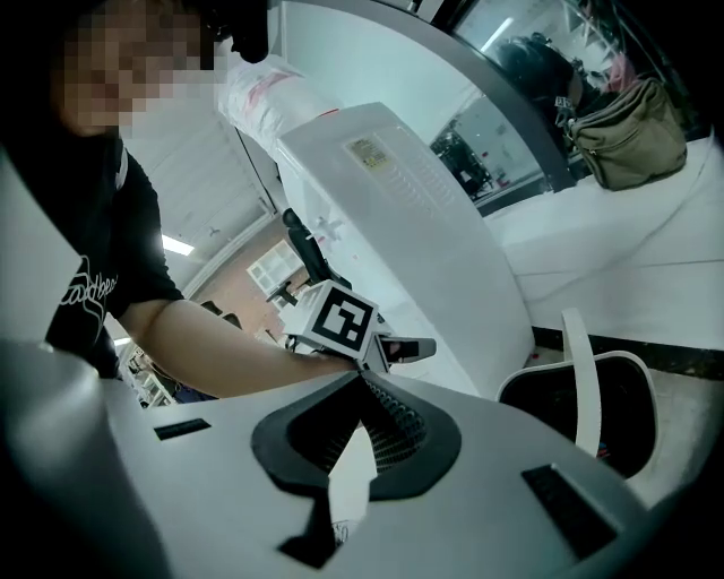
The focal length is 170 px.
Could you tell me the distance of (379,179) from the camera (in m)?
0.270

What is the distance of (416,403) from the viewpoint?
6.6 cm

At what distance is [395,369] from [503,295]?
2.233 ft

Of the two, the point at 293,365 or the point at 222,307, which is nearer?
the point at 293,365

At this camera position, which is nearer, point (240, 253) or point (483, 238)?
point (483, 238)

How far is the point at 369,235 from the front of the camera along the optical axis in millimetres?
264

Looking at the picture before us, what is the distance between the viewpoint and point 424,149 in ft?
0.981

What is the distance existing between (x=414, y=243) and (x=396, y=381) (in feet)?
0.797

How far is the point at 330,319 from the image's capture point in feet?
0.521

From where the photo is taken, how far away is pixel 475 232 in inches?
12.76

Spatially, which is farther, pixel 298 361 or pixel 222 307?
pixel 222 307

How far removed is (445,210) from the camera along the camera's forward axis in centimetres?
30.4

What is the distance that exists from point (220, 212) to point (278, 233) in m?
1.304

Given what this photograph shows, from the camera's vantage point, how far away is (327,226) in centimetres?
33.6

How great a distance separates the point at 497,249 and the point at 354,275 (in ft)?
1.293

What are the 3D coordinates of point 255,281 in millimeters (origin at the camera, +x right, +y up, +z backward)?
(-2225, 102, -3275)

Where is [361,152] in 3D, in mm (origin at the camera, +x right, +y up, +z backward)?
(2, 243, -263)

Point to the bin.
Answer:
[600,408]
